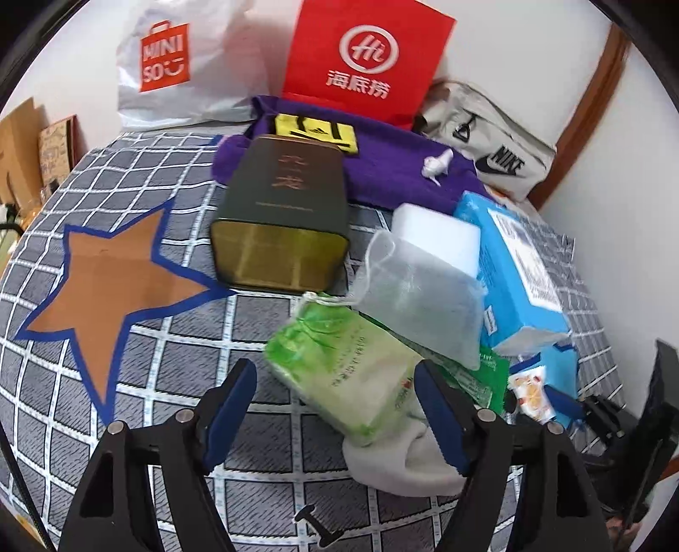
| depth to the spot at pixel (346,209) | 15 centimetres. |
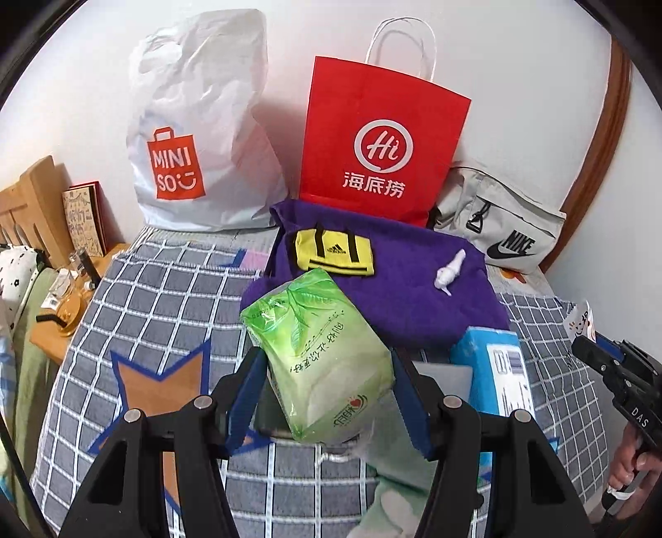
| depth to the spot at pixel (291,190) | 48 centimetres. |
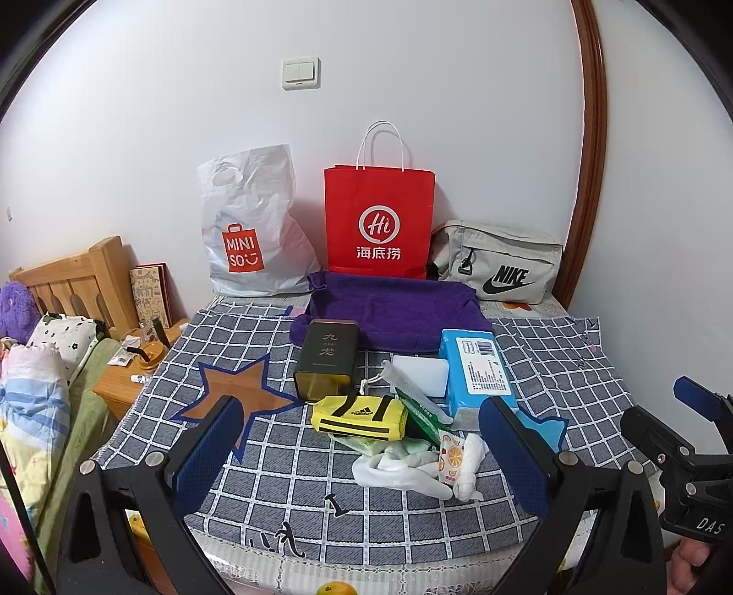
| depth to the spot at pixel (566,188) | 60 centimetres. |
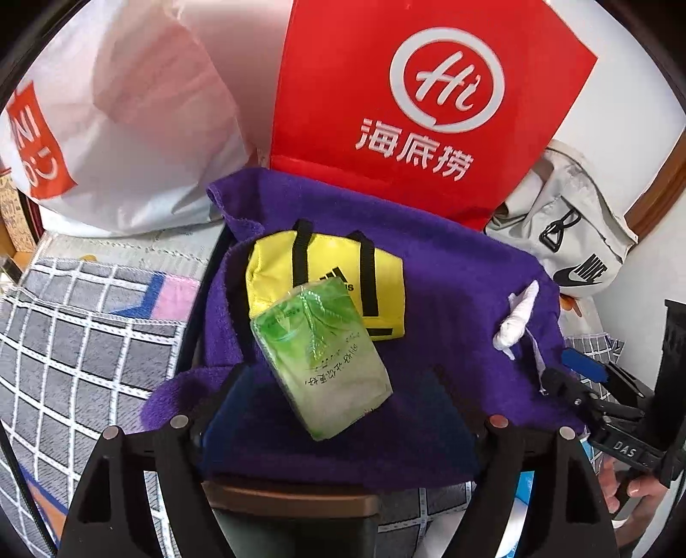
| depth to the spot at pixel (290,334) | 13 centimetres. |
